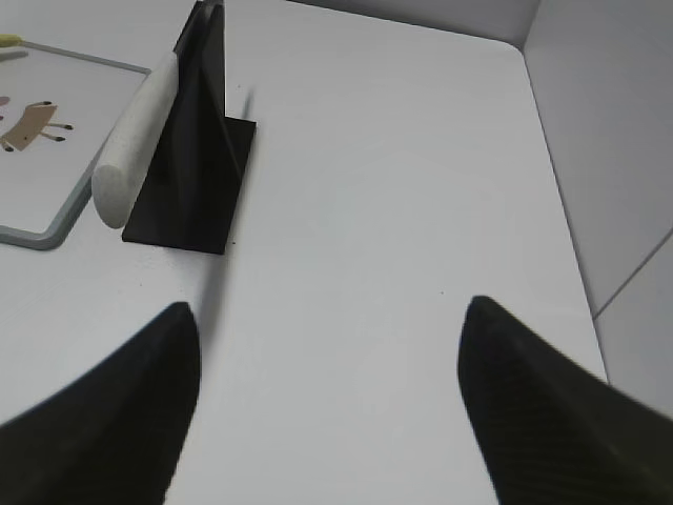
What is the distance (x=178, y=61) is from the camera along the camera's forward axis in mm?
331

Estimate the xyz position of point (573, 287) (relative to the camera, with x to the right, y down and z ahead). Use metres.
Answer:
(0.201, 0.047, 0.444)

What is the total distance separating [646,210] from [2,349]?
0.458m

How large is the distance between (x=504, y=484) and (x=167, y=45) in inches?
21.99

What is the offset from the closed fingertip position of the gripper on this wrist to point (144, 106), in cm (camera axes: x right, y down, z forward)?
(-10.5, -9.5, 16.3)

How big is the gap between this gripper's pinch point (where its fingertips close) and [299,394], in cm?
24.6

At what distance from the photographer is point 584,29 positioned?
0.519 metres

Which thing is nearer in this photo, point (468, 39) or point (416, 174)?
point (416, 174)

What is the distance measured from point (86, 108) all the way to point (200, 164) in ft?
0.487

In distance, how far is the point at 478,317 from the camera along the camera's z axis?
10.9 cm

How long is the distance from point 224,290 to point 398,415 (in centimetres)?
15.4

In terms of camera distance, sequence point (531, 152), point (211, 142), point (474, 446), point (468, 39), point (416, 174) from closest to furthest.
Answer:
point (474, 446)
point (211, 142)
point (416, 174)
point (531, 152)
point (468, 39)

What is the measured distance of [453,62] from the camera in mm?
626

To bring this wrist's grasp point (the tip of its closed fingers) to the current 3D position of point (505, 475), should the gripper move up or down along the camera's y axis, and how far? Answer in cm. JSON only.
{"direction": "down", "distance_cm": 2.1}

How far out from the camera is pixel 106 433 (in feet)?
0.243

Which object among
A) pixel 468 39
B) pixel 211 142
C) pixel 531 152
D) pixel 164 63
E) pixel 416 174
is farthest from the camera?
pixel 468 39

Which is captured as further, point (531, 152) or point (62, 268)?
point (531, 152)

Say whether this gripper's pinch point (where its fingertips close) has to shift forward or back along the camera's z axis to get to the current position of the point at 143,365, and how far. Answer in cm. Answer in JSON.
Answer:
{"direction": "back", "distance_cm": 3.2}

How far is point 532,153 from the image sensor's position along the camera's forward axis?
0.546 m

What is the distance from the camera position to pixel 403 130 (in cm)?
53.5

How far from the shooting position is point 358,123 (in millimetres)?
531

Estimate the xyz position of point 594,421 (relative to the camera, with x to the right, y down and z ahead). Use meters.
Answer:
(0.036, 0.026, 0.072)

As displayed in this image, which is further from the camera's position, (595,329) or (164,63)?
(595,329)

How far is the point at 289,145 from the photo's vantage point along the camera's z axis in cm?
49.6

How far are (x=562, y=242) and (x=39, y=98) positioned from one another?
492 mm

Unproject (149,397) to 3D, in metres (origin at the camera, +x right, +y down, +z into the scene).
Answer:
(-0.033, 0.029, 0.091)

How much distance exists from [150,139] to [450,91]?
40.0cm
